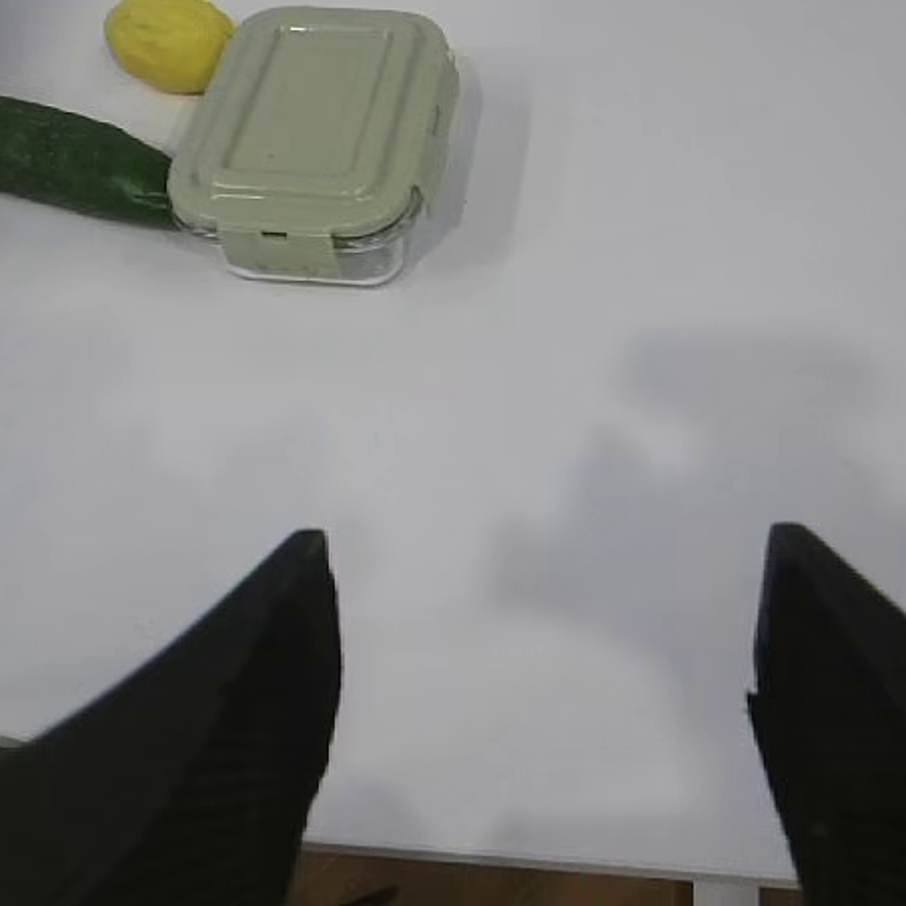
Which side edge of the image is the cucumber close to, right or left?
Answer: left
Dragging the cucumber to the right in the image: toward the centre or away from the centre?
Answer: toward the centre
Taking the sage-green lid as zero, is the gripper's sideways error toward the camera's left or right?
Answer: right
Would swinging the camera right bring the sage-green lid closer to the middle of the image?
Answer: no
